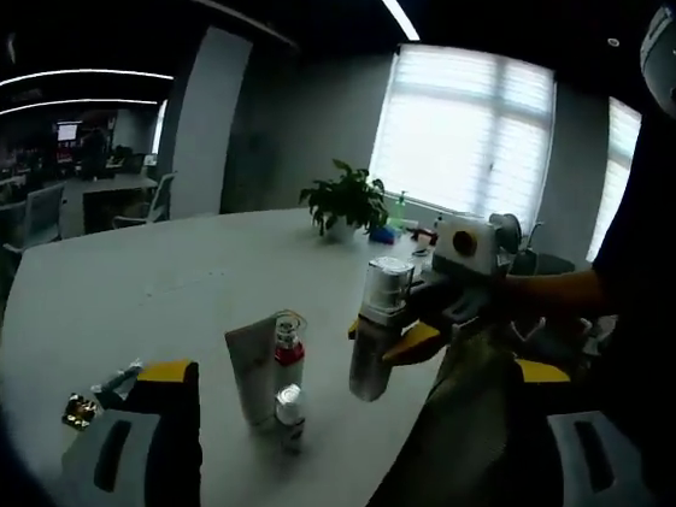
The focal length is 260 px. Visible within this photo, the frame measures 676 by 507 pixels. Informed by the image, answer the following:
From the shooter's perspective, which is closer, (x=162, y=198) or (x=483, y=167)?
(x=162, y=198)

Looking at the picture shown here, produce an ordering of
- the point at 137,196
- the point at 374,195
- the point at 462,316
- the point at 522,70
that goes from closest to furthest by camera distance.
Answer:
the point at 462,316
the point at 374,195
the point at 522,70
the point at 137,196

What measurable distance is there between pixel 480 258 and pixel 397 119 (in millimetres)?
2639

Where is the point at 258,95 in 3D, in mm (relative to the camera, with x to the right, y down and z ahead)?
(-1262, -2406, 3244)

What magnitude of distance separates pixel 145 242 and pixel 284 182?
2662 mm

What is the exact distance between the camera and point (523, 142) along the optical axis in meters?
1.756

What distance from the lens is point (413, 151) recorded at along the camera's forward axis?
2.373m

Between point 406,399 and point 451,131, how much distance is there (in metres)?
2.482

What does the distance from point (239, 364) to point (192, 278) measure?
491 millimetres

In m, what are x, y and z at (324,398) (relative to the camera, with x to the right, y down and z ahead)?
(-0.024, 0.228, 0.356)

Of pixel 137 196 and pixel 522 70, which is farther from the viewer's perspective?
pixel 137 196

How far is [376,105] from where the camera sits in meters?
2.437

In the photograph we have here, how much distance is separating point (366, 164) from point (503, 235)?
8.570 ft

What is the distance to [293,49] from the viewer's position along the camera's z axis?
2.817 m

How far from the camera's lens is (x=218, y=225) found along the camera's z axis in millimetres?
1058

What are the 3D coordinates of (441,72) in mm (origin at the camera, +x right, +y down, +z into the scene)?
(1049, -1892, 2006)

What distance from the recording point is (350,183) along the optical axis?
3.511 feet

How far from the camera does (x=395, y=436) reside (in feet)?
0.971

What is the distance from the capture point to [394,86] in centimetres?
230.5

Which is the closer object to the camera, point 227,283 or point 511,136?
point 227,283

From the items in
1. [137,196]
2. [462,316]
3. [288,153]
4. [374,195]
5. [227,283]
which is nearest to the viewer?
[462,316]

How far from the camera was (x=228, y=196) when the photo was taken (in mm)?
3857

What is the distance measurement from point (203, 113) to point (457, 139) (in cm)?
277.5
